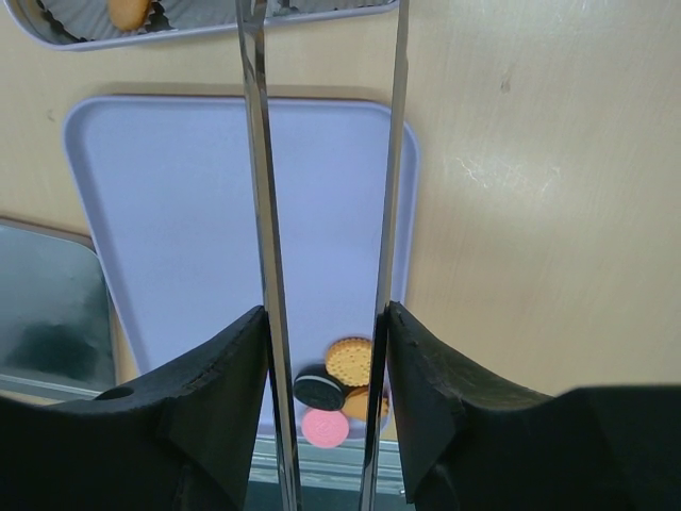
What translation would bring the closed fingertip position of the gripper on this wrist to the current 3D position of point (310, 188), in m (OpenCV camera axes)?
(-0.016, -0.065, 0.130)

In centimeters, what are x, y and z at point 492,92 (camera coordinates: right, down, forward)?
(8.8, -9.8, 24.5)

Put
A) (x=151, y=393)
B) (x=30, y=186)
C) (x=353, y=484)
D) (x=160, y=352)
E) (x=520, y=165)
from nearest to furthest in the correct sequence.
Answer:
(x=151, y=393), (x=520, y=165), (x=30, y=186), (x=160, y=352), (x=353, y=484)

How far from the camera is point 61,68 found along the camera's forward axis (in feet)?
0.810

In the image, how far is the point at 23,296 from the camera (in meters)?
0.335

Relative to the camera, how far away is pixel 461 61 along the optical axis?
0.237 m

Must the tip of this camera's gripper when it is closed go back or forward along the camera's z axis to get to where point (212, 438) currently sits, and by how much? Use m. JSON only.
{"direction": "back", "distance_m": 0.066}

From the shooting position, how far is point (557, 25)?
22.6 centimetres

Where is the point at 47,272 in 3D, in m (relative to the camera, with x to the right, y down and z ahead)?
(-0.228, 0.010, 0.321)

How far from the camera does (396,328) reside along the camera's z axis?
12.0cm

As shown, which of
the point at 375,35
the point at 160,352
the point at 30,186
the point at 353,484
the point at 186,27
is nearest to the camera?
the point at 186,27

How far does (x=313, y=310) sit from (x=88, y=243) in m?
0.174

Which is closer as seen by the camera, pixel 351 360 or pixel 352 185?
pixel 352 185

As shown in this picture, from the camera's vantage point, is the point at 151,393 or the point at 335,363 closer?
the point at 151,393

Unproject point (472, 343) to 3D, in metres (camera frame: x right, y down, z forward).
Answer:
(0.107, 0.070, 0.345)

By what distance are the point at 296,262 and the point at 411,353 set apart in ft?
0.717

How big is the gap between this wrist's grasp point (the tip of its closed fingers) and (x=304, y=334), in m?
0.201

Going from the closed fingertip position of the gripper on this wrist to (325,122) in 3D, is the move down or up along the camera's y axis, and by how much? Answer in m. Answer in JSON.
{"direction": "up", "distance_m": 0.102}

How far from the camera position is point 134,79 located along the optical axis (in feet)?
0.815

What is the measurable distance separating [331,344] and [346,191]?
135 millimetres

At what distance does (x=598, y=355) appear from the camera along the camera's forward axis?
347 mm

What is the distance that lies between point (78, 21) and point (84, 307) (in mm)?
220

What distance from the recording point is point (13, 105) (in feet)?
0.850

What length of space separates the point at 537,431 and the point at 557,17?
25.4 cm

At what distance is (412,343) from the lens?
0.338 feet

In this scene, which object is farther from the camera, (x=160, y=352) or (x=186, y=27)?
(x=160, y=352)

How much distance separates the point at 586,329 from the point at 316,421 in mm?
242
